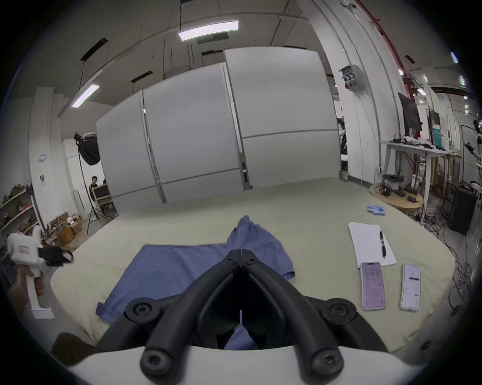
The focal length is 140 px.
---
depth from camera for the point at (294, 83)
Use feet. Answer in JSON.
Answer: {"value_ft": 3.9}
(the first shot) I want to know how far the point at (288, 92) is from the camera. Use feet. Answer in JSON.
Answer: {"value_ft": 4.0}
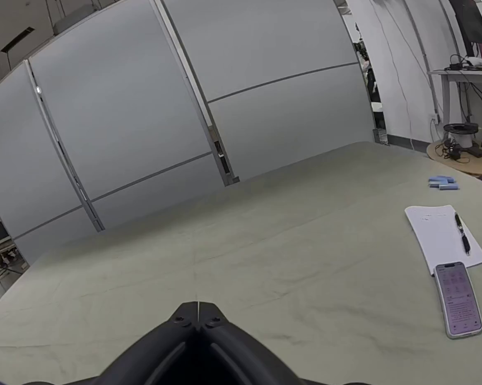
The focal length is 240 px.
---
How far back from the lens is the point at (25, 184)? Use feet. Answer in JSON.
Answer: {"value_ft": 4.2}
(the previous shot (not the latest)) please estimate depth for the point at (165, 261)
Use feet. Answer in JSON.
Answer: {"value_ft": 1.5}
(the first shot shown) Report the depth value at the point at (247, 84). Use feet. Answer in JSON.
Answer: {"value_ft": 3.9}
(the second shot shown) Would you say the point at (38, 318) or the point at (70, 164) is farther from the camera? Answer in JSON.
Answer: {"value": "point at (70, 164)"}
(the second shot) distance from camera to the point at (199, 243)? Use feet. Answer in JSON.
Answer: {"value_ft": 2.3}
